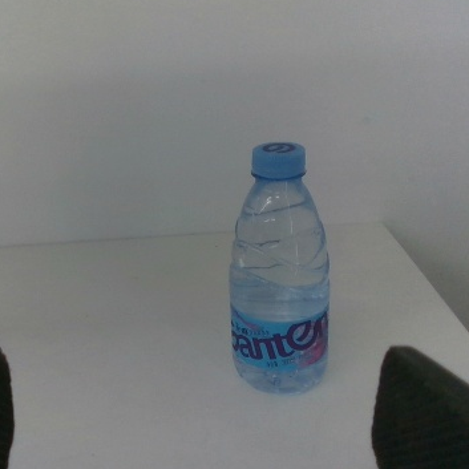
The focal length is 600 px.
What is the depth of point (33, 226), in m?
0.67
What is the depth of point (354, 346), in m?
0.46
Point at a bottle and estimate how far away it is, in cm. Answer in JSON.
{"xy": [282, 263], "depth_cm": 36.9}
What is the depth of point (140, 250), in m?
0.64
